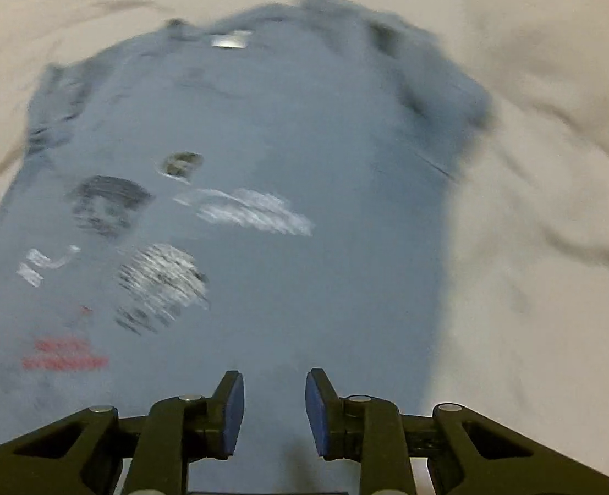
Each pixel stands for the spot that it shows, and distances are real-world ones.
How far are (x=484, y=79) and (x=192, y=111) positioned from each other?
0.885ft

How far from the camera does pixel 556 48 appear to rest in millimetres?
292

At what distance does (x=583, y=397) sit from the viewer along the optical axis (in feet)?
0.685

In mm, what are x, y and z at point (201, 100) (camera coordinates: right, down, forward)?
(-97, -145, 375)

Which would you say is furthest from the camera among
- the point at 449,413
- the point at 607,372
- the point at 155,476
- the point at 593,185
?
the point at 593,185

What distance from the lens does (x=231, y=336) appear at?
0.258 meters

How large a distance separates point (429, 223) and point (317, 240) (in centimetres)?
7.7

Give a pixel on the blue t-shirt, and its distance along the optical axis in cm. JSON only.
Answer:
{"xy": [284, 146], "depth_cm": 32.5}

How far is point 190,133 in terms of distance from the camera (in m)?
0.359

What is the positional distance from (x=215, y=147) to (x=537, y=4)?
347 mm

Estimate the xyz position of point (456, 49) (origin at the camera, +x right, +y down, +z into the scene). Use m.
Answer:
(0.141, -0.184, 0.327)

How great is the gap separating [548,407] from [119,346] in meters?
0.298

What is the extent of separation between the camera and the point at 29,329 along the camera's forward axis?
0.290 meters

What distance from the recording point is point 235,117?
35.4cm

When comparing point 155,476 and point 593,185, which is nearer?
point 155,476

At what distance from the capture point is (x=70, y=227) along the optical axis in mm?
326

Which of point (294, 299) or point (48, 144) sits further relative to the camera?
point (48, 144)

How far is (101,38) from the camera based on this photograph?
0.453 m
